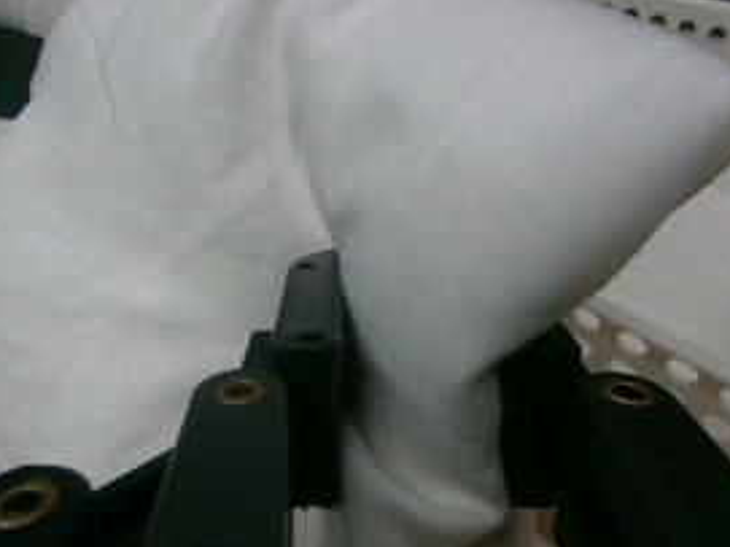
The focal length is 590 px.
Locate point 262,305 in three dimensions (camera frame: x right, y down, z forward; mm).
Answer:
(-18, 6, 100)

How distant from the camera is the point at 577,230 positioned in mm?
63

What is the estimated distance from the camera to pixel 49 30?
0.152 metres

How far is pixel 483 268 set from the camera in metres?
0.067

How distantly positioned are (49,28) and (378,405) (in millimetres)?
140

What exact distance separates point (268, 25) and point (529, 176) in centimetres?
5.6

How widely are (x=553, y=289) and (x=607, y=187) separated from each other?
0.013 metres

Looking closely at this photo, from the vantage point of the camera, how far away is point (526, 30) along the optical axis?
2.70 inches

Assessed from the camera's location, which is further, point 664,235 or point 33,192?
point 664,235

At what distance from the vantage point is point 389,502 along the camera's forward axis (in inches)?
3.09

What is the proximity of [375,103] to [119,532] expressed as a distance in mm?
60

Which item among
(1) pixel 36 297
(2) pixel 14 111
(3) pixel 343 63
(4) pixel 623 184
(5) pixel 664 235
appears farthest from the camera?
(5) pixel 664 235

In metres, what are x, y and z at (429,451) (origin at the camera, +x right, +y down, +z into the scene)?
(0.008, 0.023, 0.078)

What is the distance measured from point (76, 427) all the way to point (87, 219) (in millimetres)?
40

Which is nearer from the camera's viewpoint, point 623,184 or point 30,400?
point 623,184

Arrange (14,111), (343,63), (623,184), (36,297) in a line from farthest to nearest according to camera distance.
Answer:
(14,111) > (36,297) > (343,63) > (623,184)

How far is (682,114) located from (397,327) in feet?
0.128

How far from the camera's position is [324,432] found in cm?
7.2

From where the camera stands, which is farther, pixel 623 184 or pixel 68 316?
pixel 68 316

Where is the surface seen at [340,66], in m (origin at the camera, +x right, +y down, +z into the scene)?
(-0.004, -0.030, 0.084)

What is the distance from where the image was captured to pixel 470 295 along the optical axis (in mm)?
69

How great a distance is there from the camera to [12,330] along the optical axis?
0.340ft

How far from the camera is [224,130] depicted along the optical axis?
99mm
